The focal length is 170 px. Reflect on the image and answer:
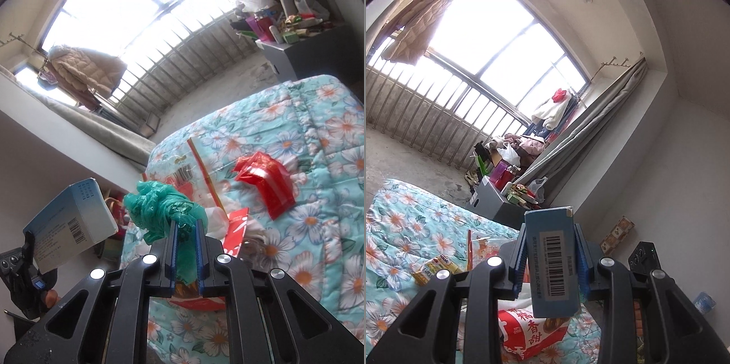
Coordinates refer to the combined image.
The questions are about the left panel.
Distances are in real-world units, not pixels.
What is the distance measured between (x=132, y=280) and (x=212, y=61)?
2260mm

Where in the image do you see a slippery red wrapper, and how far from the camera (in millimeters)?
(264,182), 216 millimeters

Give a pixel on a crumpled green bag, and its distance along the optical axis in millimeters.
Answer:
[162,207], 131 millimeters

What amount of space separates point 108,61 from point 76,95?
0.504m

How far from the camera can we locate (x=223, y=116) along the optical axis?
0.401 metres

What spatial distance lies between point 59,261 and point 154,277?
0.178 metres

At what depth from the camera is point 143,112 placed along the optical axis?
2361mm

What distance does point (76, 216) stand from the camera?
15.5cm

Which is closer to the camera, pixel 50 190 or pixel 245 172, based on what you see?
pixel 245 172

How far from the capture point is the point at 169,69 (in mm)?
1832

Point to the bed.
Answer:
(352, 196)

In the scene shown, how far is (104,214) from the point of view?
0.548 ft

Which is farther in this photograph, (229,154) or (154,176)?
(229,154)

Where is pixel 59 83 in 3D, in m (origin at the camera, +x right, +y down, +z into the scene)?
(-1.320, -1.051, 1.262)

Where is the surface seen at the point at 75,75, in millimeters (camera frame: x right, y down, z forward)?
(-1101, -1086, 1247)

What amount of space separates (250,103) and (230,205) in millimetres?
253

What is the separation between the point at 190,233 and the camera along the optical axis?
0.115 m

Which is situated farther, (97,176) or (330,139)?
(97,176)

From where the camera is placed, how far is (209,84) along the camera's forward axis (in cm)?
178.1

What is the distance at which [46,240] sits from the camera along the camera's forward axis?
155mm
